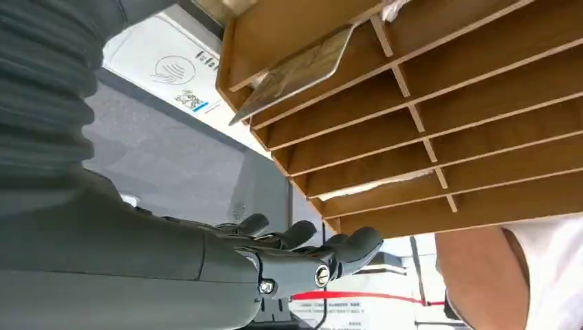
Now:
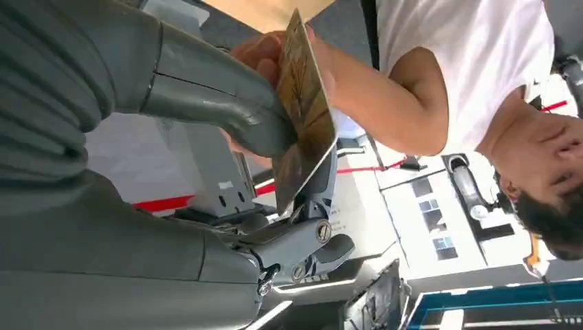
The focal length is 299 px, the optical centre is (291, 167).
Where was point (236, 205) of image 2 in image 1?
[273, 313]
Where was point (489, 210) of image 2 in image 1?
out of view
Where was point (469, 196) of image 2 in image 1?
out of view
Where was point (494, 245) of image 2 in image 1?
out of view
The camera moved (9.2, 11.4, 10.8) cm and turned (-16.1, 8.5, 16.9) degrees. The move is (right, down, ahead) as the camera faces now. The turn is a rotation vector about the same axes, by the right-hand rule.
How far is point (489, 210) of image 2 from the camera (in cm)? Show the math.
Same point in image 1: out of view, so can't triangulate
Depth ≈ 160.9 cm
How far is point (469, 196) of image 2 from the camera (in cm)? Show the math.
Same point in image 1: out of view, so can't triangulate
Depth ≈ 164.9 cm
